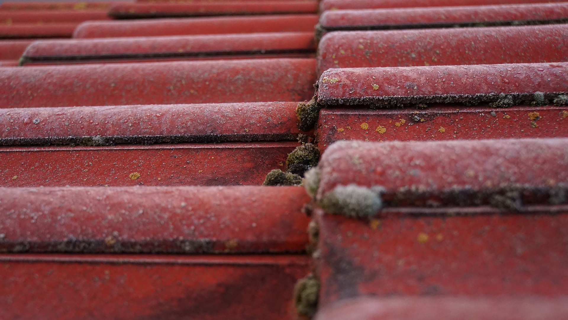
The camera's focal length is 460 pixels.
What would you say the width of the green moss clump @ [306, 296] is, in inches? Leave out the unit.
0.8
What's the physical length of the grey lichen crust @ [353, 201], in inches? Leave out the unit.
2.1
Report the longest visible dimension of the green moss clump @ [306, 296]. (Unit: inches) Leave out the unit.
1.4
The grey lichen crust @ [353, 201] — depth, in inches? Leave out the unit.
15.5
